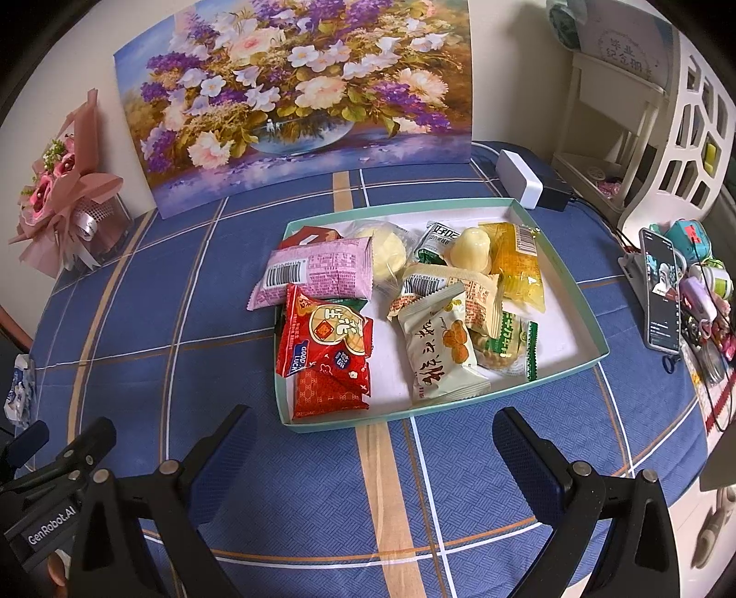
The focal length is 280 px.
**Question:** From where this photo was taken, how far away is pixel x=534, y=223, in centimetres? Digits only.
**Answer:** 28

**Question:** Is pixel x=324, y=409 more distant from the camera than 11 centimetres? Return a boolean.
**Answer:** True

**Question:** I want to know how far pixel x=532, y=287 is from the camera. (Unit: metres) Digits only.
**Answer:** 0.23

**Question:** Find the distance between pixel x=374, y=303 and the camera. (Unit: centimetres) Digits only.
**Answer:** 27

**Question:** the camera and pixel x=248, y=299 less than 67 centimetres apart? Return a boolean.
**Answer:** True

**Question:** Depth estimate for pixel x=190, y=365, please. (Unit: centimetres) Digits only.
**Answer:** 25

